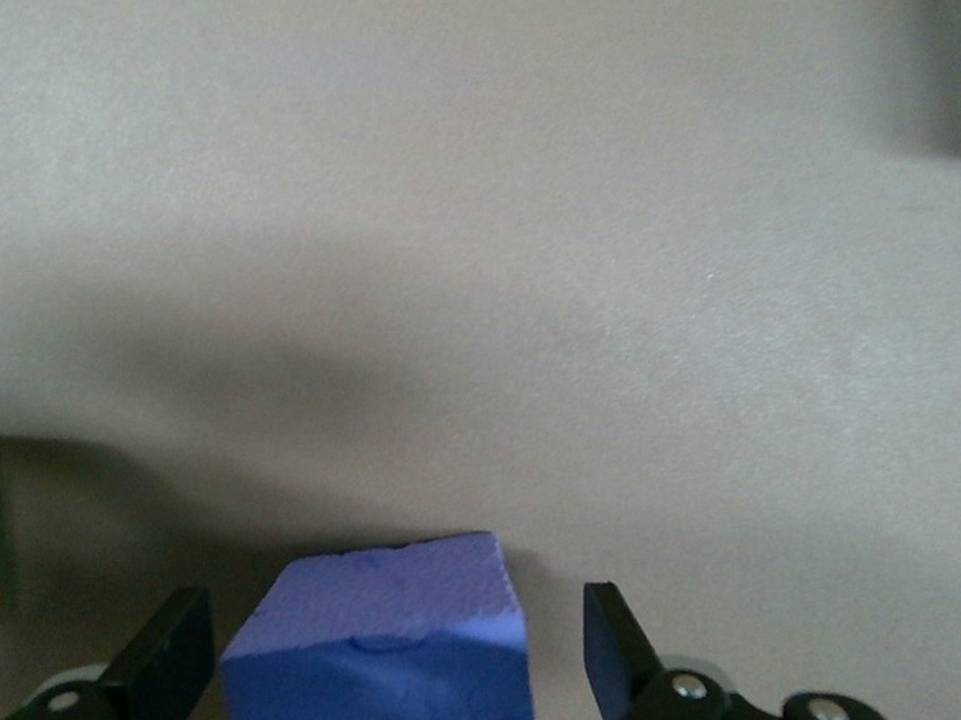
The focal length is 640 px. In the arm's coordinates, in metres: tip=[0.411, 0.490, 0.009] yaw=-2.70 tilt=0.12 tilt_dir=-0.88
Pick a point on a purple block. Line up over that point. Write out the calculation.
Purple block: pixel (390, 663)
Where the gripper would land: (399, 593)
Error right in the picture ≈ 0.003 m
Error up in the picture ≈ 0.003 m
Picture right, in the arm's axes = (cos(yaw), sin(yaw)) = (cos(-2.70), sin(-2.70)) = (-0.904, -0.427)
Picture up, in the arm's axes = (-sin(yaw), cos(yaw)) = (0.427, -0.904)
Move = error right * picture right + error up * picture up = 0.003 * (-0.904, -0.427) + 0.003 * (0.427, -0.904) = (-0.001, -0.004) m
New position = tip + move = (0.411, 0.490) + (-0.001, -0.004) = (0.410, 0.486) m
Distance to move = sqrt((-0.001)^2 + (-0.004)^2) = 0.004 m
Lined up before moving (within 0.02 m)? 0.004 < 0.02, so yes
